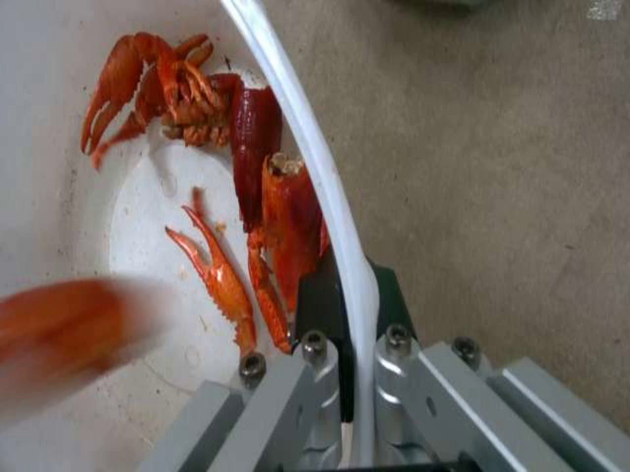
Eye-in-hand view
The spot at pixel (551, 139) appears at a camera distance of 613 mm.
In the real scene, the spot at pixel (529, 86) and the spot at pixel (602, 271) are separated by 292 mm, point to point.
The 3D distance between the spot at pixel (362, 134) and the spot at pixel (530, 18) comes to 364 mm.
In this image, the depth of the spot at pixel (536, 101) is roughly 619 mm.
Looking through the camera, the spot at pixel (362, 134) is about 769 mm away.
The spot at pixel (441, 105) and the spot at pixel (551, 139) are 211 mm apart.
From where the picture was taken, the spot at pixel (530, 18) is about 610 mm away.
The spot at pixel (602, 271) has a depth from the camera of 590 mm.
